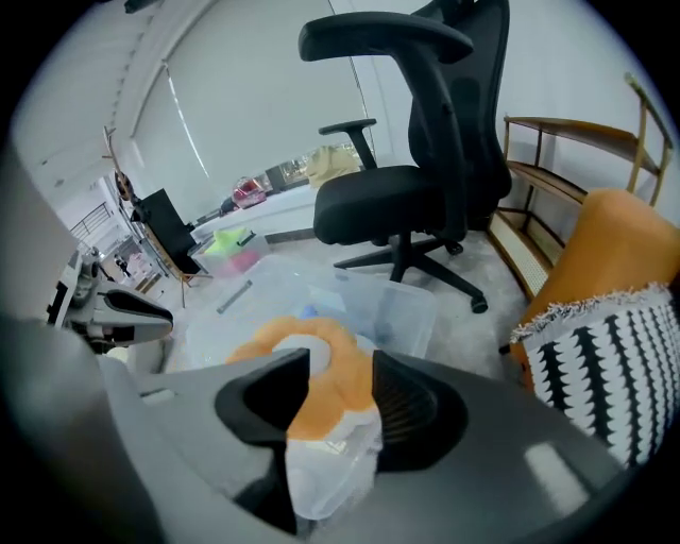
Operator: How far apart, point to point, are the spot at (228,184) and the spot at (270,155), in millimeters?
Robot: 591 mm
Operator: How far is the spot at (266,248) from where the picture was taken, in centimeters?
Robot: 122.1 cm
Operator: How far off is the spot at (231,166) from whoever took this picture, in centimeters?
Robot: 106.4 cm
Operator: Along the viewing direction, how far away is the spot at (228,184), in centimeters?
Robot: 119.6 cm
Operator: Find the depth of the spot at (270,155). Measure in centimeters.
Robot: 94.3 cm
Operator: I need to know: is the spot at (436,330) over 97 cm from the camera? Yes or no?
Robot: no
